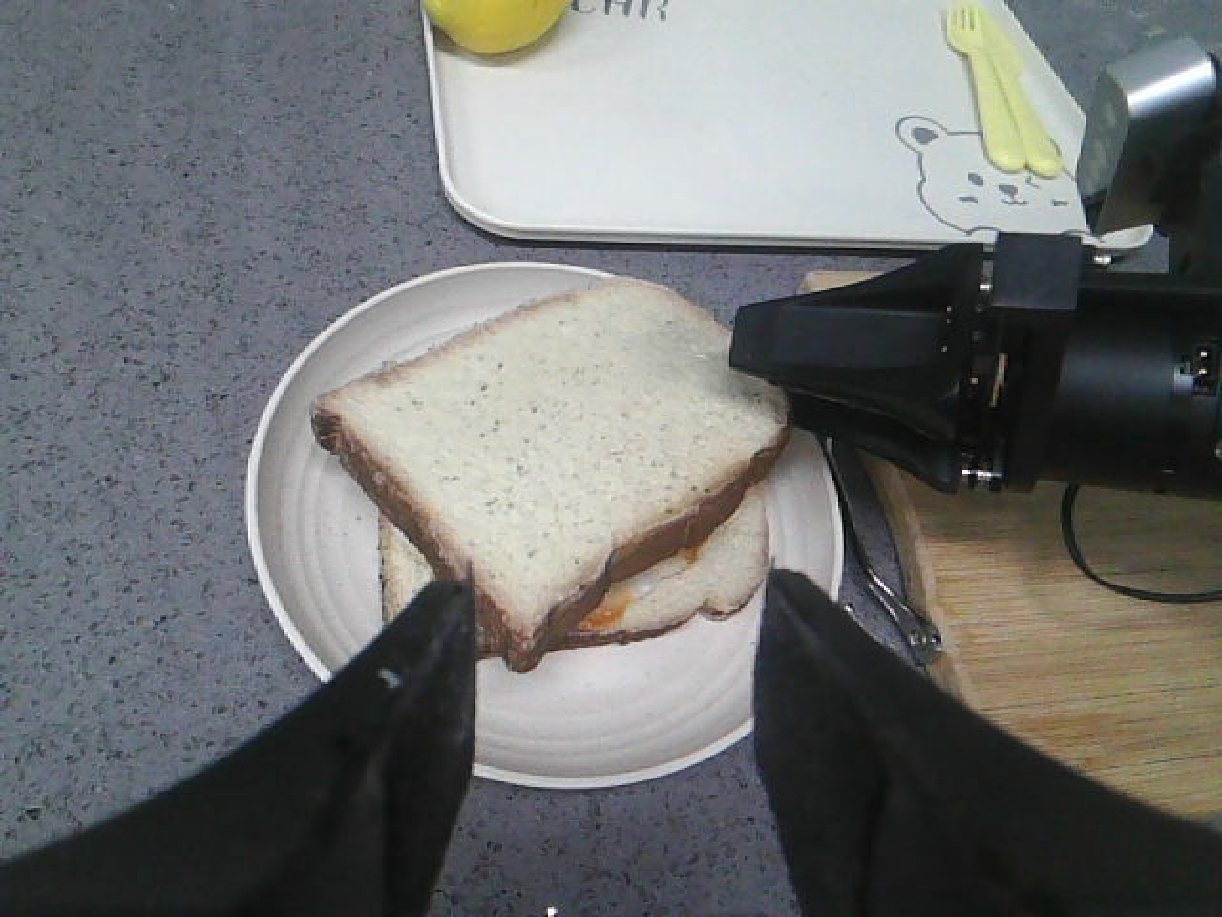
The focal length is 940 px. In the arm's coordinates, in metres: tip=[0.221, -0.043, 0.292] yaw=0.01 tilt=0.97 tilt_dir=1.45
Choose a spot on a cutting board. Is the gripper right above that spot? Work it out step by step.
Cutting board: pixel (1104, 679)
Where the gripper would land: (455, 895)
Error right in the image ≈ 0.213 m
Error up in the image ≈ 0.075 m
Image right, in the arm's axes = (cos(yaw), sin(yaw)) = (cos(0.01), sin(0.01)) = (1.000, 0.010)
Image up, in the arm's axes = (-sin(yaw), cos(yaw)) = (-0.010, 1.000)
Move = error right × image right + error up × image up = 0.213 × (1.000, 0.010) + 0.075 × (-0.010, 1.000) = (0.212, 0.077) m
New position = tip + move = (0.221, -0.043) + (0.212, 0.077) = (0.433, 0.034) m
Distance to move = √(0.212² + 0.077²) = 0.226 m
Lined up (within 0.02 m)? 0.226 ≥ 0.02, so no
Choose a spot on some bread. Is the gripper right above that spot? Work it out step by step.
Bread: pixel (575, 440)
Where the gripper would land: (455, 895)
Error right in the image ≈ 0.020 m
Error up in the image ≈ 0.130 m
Image right, in the arm's axes = (cos(yaw), sin(yaw)) = (cos(0.01), sin(0.01)) = (1.000, 0.010)
Image up, in the arm's axes = (-sin(yaw), cos(yaw)) = (-0.010, 1.000)
Move = error right × image right + error up × image up = 0.020 × (1.000, 0.010) + 0.130 × (-0.010, 1.000) = (0.019, 0.130) m
New position = tip + move = (0.221, -0.043) + (0.019, 0.130) = (0.240, 0.087) m
Distance to move = √(0.019² + 0.130²) = 0.131 m
Lined up (within 0.02 m)? 0.131 ≥ 0.02, so no
